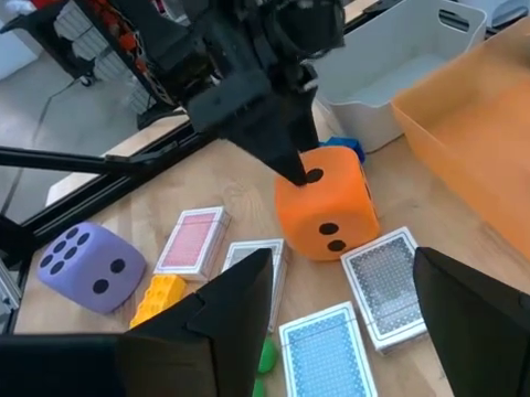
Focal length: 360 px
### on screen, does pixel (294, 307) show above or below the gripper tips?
Below

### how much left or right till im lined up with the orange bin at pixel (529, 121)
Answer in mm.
Right: 217 mm

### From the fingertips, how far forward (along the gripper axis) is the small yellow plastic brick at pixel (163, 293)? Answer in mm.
222 mm

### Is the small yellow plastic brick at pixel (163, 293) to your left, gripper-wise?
Yes

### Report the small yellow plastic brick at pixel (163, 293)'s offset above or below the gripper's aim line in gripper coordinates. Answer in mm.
Down: 168 mm

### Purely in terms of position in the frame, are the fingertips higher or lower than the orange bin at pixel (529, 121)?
Lower

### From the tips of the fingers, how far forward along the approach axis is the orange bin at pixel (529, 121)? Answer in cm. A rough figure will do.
28 cm

